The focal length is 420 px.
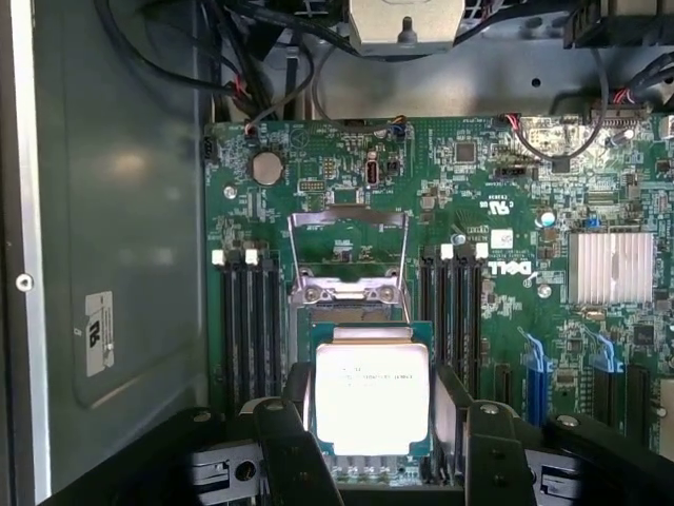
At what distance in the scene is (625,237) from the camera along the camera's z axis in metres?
0.239

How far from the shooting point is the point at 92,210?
15.2 centimetres

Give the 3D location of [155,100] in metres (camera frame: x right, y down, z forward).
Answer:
(-0.089, -0.077, 0.201)

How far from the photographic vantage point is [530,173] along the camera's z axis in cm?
25.0

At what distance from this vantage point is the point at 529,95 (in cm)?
26.1

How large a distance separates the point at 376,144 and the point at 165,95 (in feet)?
0.397

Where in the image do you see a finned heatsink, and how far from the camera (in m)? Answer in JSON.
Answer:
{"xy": [611, 269], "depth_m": 0.239}

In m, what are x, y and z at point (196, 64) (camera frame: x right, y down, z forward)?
(-0.085, -0.117, 0.250)

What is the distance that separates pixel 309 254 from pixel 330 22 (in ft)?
0.445

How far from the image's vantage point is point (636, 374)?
0.245 metres

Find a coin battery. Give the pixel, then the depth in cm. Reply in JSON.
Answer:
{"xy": [265, 168], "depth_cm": 25.3}

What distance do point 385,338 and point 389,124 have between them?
5.09 inches

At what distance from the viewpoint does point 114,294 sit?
167mm

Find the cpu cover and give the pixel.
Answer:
(364, 219)

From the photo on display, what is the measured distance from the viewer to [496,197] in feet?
0.827

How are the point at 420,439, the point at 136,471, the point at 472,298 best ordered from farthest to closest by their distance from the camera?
1. the point at 472,298
2. the point at 420,439
3. the point at 136,471

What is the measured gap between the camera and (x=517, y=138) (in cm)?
25.0

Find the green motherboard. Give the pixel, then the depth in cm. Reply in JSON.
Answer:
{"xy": [506, 179], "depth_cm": 25.0}

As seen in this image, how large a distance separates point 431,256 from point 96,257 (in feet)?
0.547

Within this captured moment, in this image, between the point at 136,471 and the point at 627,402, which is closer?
the point at 136,471

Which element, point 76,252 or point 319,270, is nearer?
point 76,252
